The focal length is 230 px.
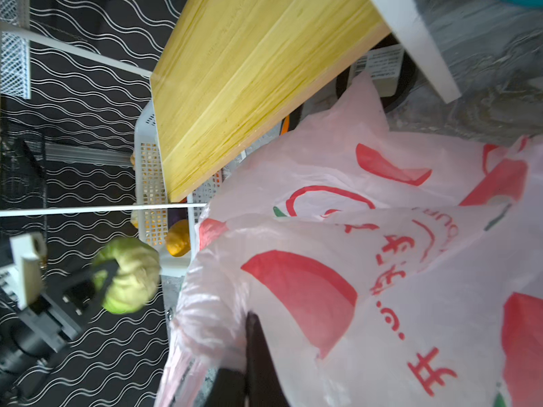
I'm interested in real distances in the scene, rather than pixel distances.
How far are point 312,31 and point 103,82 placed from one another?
22.14 inches

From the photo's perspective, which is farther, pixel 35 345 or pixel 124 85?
pixel 124 85

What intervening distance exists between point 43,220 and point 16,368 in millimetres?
476

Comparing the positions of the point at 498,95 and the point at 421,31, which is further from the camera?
the point at 498,95

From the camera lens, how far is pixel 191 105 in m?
0.248

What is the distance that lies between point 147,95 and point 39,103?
9.73 inches

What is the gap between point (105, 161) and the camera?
714 mm

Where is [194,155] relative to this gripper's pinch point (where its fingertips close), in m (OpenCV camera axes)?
(-0.075, -0.098, 0.152)

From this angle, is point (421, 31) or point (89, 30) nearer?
point (421, 31)

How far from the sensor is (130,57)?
449mm

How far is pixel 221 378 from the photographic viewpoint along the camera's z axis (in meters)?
0.062

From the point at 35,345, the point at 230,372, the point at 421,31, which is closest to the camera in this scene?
the point at 230,372

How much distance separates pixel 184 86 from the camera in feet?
0.846

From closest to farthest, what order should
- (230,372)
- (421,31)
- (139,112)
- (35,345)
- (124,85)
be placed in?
(230,372), (421,31), (35,345), (124,85), (139,112)

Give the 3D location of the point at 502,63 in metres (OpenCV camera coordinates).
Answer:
(0.195, -0.112, 0.216)

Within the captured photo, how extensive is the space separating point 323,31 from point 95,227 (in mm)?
792

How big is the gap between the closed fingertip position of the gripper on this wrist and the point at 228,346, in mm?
20

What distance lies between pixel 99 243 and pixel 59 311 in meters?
0.496

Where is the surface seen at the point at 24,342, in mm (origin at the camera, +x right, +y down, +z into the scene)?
(-296, 157, 243)

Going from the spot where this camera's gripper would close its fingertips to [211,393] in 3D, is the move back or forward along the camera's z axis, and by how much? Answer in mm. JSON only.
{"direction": "back", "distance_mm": 36}

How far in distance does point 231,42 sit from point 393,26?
138mm

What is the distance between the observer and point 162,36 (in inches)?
16.83

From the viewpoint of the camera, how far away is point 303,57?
0.153 meters

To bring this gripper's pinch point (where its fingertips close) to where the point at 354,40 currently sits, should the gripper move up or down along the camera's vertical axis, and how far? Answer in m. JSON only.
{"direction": "up", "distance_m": 0.134}

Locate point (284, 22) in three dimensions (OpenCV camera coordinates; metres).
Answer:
(0.009, -0.120, 0.161)

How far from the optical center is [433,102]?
0.246m

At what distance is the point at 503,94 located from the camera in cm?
21.7
